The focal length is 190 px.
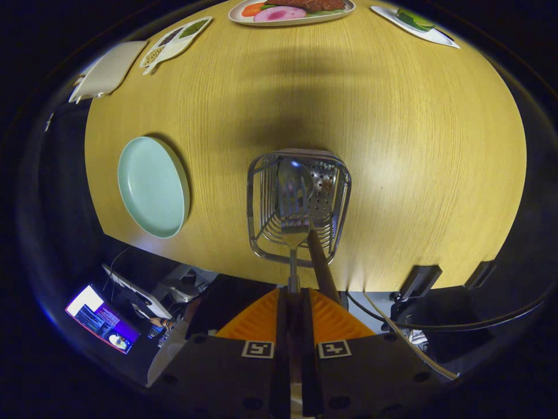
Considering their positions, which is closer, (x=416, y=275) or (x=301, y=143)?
(x=301, y=143)

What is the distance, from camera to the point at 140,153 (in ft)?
0.87

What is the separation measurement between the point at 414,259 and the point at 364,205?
0.461 ft

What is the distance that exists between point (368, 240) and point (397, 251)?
55 millimetres

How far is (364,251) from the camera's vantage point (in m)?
0.25

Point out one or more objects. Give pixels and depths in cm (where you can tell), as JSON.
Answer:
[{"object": "divided dish", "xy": [175, 40]}, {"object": "white board", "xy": [108, 72]}, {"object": "wire cutlery holder", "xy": [298, 203]}, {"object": "round wooden table", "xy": [414, 145], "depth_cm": 17.1}]

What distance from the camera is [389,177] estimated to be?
0.20m

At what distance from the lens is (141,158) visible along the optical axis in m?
0.27

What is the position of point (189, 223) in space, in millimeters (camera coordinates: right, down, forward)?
(-161, 26, 313)

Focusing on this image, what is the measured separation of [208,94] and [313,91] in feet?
0.47

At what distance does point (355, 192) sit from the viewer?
0.714ft

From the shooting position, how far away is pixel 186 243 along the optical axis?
0.34 metres

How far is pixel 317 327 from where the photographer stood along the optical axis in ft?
0.26

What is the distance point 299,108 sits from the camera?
19.3cm

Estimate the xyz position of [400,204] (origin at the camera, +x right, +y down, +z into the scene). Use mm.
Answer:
(153, -9, 206)

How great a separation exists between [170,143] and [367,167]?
290 mm

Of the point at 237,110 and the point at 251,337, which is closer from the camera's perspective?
the point at 251,337

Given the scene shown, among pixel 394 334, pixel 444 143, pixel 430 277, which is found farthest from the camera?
pixel 430 277
